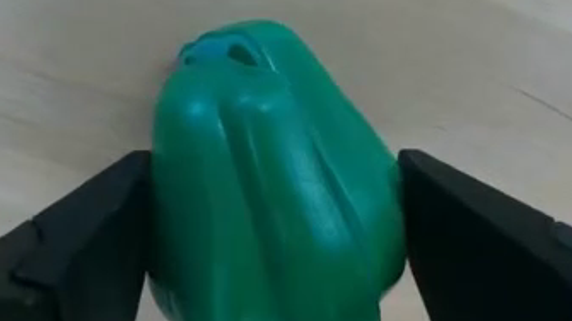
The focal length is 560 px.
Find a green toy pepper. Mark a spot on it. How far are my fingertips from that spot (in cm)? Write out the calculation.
Where the fingertips would meet: at (286, 179), depth ≈ 11.0 cm
Green toy pepper: at (277, 265), depth ≈ 8.1 cm
Ahead = object depth - fingertip depth = 8.1 - 11.0 = -2.9 cm
Right of the fingertips ≈ -0.4 cm
Down from the fingertips ≈ 0.8 cm
Straight-line distance = sqrt(ahead^2 + right^2 + down^2) = sqrt((-2.9)^2 + (-0.4)^2 + 0.8^2) = 3.0 cm
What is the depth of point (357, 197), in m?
0.084
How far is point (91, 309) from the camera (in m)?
0.070
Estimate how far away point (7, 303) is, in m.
0.049
